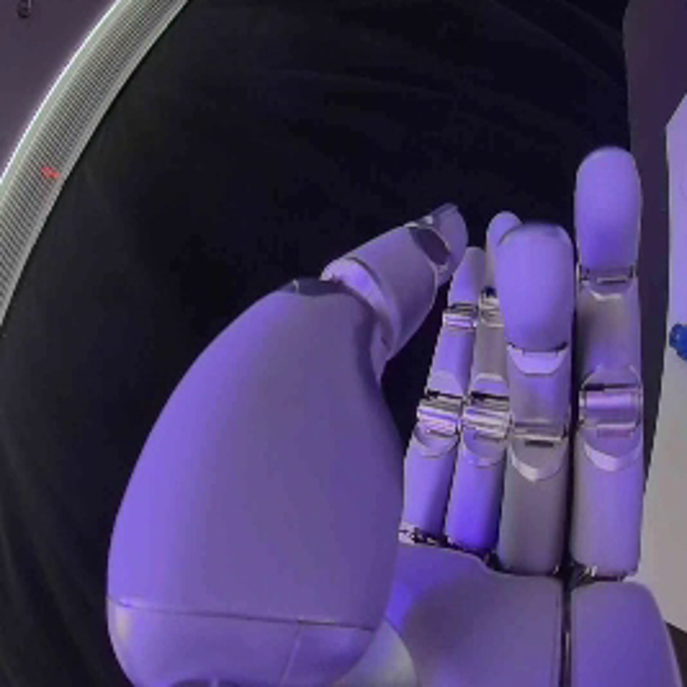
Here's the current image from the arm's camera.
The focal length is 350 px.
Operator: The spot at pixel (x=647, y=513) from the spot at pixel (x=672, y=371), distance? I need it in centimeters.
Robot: Approximately 9.4 centimetres.
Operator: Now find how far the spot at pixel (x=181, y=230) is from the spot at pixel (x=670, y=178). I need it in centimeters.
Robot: Approximately 91.9 centimetres.
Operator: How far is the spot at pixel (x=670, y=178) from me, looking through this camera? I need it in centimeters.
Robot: Approximately 24.5 centimetres.
